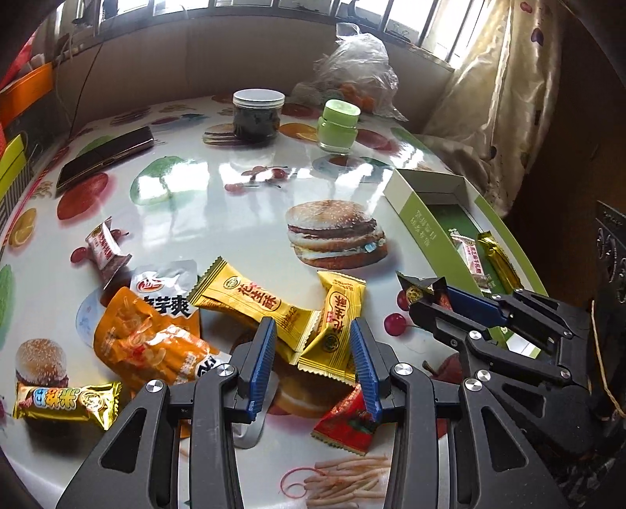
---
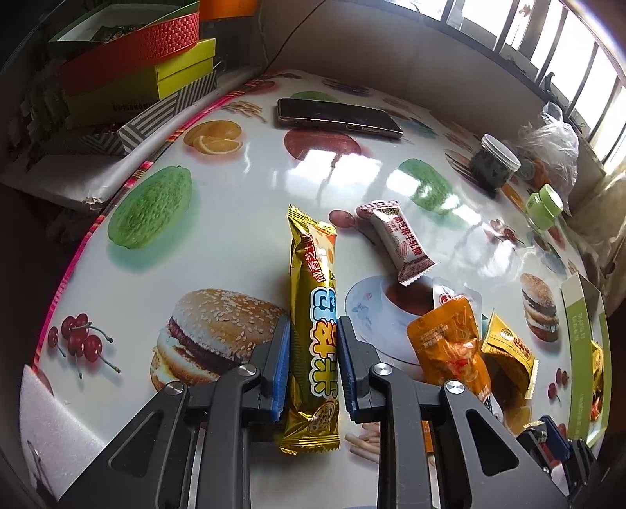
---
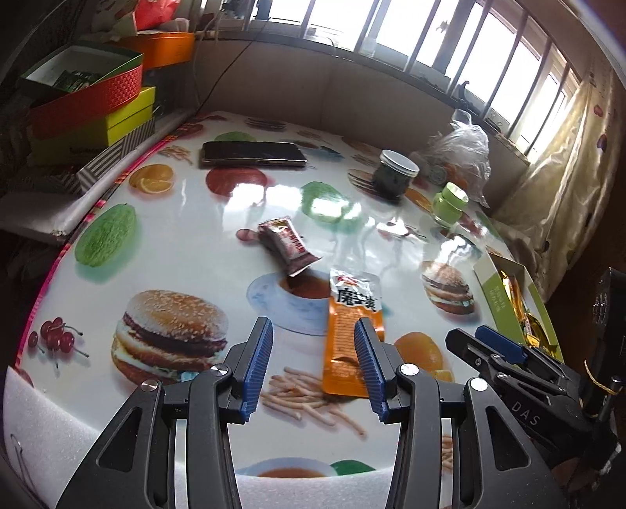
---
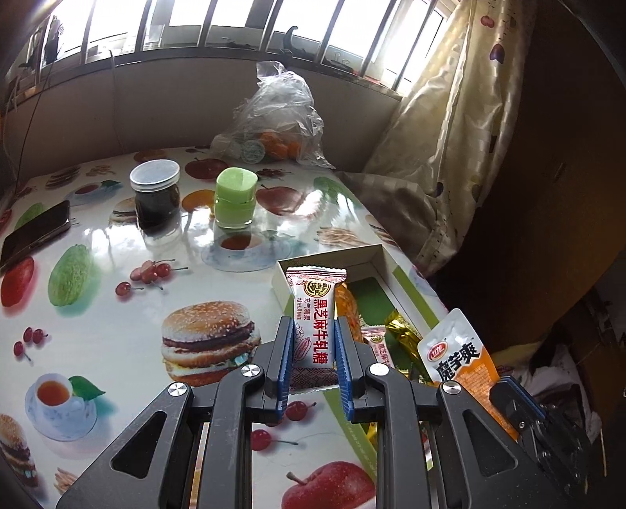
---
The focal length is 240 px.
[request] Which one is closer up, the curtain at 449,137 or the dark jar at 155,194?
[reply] the dark jar
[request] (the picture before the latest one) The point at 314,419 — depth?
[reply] approx. 14.3 cm
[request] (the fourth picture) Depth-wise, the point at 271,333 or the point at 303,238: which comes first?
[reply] the point at 271,333
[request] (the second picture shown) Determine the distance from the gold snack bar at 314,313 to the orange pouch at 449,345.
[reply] approx. 8.8 cm
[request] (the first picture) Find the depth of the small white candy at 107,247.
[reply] approx. 13.7 cm
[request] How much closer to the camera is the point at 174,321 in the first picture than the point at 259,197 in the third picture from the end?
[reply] 4.7 cm
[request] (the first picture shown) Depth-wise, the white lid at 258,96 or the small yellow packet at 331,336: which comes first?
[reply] the small yellow packet
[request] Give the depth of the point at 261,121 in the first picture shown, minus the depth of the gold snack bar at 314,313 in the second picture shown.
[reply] 16.3 cm
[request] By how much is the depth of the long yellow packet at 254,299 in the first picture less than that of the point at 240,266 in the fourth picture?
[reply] 12.2 cm
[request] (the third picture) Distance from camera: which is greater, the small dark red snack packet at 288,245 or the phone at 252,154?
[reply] the phone
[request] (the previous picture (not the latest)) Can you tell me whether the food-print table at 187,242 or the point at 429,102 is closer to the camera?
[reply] the food-print table at 187,242
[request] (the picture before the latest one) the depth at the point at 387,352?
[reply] approx. 8.8 cm
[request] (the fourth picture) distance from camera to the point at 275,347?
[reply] approx. 9.3 cm
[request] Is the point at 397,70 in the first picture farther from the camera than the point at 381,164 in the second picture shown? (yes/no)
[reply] yes
